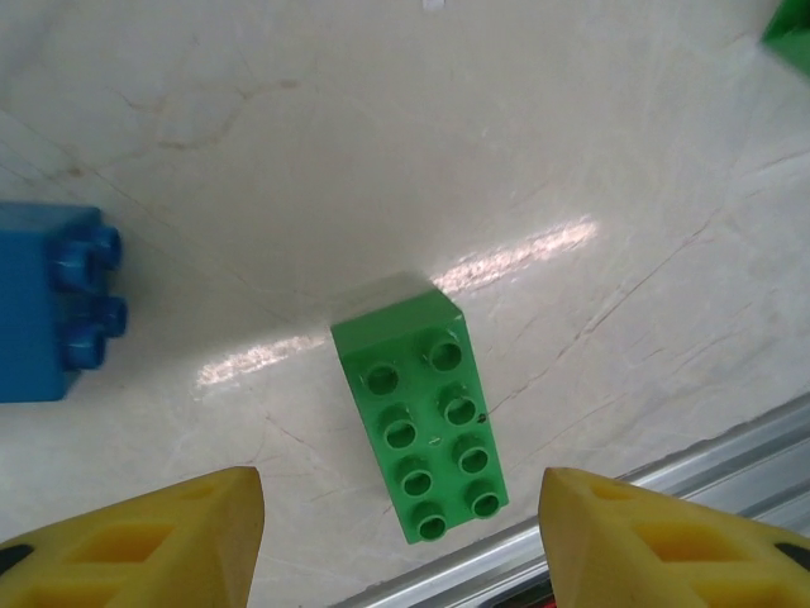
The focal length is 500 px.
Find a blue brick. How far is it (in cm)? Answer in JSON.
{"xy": [51, 304], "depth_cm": 8.6}
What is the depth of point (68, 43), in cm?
9.9
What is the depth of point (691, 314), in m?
0.161
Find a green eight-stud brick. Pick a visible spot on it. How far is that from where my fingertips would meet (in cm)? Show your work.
Where the fingertips would meet: pixel (402, 493), depth ≈ 9.3 cm
Green eight-stud brick: pixel (422, 424), depth ≈ 12.8 cm
Ahead = object depth - fingertip depth = 12.8 - 9.3 = 3.5 cm
Right of the fingertips ≈ 0.5 cm
Down from the fingertips ≈ -0.5 cm
Straight-line distance = √(ahead² + right² + down²) = √(3.5² + 0.5² + (-0.5)²) = 3.6 cm
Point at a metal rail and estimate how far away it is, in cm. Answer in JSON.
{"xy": [709, 475], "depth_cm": 18.7}
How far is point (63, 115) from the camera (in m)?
0.103
